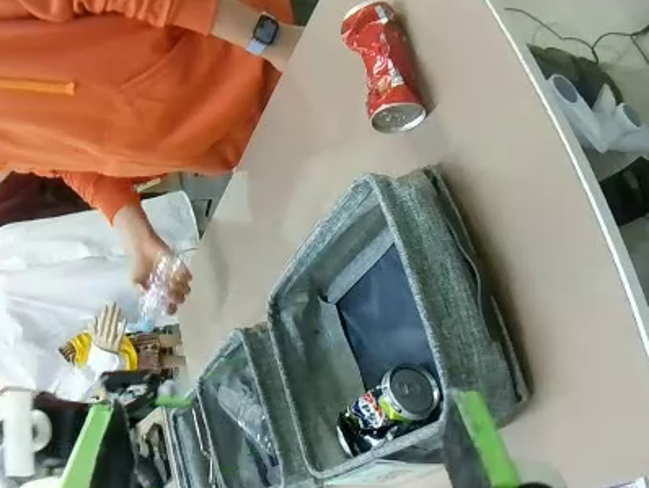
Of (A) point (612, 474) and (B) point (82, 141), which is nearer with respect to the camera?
(A) point (612, 474)

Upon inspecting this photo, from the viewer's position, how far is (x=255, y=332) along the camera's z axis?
0.753 meters

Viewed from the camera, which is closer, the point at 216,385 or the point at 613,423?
the point at 613,423

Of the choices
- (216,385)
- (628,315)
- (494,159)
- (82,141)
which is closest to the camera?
(628,315)

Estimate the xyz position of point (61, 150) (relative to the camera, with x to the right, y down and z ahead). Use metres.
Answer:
(-0.416, -0.150, 0.861)

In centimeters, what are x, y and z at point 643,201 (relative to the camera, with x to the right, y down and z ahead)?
(68.4, -9.2, 113.1)

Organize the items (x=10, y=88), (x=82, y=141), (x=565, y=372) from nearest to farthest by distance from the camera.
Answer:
(x=565, y=372) → (x=10, y=88) → (x=82, y=141)

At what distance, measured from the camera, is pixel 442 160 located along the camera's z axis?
1.707ft

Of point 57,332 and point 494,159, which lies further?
point 57,332

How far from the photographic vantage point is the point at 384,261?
0.599 m

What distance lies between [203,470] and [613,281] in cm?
103.4

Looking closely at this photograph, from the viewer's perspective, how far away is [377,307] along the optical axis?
619 mm

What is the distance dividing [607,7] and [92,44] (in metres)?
1.199

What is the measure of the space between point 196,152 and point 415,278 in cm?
59.7

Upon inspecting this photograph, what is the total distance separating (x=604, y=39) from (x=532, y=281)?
1.152 metres

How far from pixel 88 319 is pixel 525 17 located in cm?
145.3

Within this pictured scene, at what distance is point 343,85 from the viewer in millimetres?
666

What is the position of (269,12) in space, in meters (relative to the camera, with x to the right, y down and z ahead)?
(-0.080, -0.358, 0.858)

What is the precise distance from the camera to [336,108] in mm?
685

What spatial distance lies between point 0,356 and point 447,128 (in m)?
1.271

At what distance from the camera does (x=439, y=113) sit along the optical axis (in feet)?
1.703

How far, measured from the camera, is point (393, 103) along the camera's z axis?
51.9 cm

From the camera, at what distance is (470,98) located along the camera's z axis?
481mm
